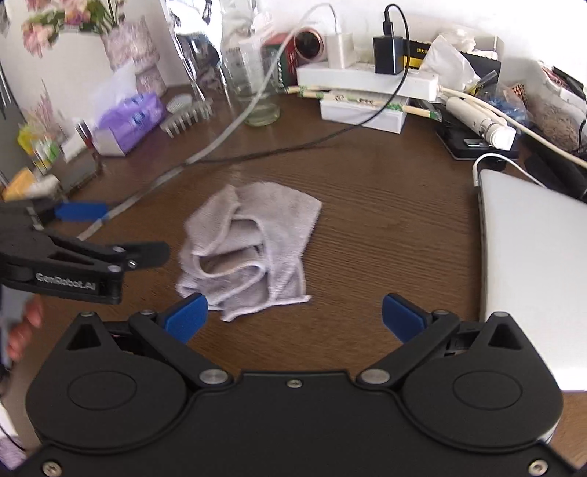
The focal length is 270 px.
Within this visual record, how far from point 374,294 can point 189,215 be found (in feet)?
0.699

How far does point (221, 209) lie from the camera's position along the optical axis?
0.770 feet

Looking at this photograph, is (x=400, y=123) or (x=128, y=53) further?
(x=128, y=53)

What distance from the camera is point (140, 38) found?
1.488ft

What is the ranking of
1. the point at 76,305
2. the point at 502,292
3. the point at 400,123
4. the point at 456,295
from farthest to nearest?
the point at 400,123 > the point at 76,305 > the point at 456,295 > the point at 502,292

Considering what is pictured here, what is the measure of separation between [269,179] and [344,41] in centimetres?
24.4

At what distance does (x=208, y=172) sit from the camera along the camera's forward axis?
0.339 metres

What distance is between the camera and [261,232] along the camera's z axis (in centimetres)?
21.0

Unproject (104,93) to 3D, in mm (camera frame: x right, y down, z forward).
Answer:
(-332, -238, 346)

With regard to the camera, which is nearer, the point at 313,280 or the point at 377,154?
the point at 313,280

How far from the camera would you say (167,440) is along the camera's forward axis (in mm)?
34

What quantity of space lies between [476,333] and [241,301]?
17.3 cm

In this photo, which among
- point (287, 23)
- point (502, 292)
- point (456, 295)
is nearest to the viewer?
point (502, 292)

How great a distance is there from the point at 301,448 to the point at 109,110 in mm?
557

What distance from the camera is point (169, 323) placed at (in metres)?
0.086

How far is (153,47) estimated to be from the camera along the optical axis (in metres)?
0.503

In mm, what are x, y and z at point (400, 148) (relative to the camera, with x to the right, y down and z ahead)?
(136, -105, 321)

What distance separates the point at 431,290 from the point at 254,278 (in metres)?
0.146

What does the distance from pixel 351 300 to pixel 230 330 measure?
0.328 feet

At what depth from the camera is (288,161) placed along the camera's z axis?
0.327 meters

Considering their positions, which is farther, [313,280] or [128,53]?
[128,53]

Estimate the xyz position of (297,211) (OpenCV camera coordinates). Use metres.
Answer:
(0.002, -0.017, 0.246)

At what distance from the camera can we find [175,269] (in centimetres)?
24.9
